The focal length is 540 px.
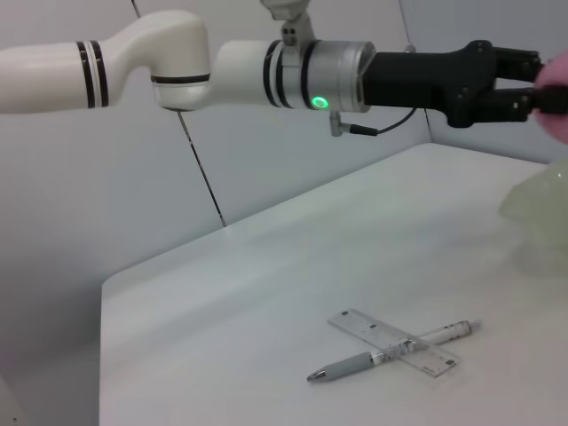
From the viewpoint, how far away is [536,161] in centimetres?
72.0

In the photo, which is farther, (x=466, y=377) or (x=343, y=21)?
(x=343, y=21)

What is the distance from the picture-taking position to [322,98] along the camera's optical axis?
46.0 cm

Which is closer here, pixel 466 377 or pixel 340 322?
pixel 466 377

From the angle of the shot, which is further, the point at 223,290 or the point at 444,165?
the point at 444,165

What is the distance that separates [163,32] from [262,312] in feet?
0.973

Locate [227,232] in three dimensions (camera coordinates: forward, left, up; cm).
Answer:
(84.8, 9.9, -3.0)

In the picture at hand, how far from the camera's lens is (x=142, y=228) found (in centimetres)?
83.8

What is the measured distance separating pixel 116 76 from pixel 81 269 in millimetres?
444

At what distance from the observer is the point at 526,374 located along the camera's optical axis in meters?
0.380

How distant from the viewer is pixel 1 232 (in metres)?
0.768

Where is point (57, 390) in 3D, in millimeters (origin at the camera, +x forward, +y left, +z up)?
(856, 367, -280)

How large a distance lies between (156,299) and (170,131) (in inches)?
10.45

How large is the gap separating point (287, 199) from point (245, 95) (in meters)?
0.437

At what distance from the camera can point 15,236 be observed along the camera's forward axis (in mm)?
776

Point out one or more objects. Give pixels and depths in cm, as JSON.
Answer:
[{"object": "ruler", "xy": [395, 341], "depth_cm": 45.2}]

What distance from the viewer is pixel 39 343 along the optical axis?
0.827 meters

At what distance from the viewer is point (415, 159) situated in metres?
0.892
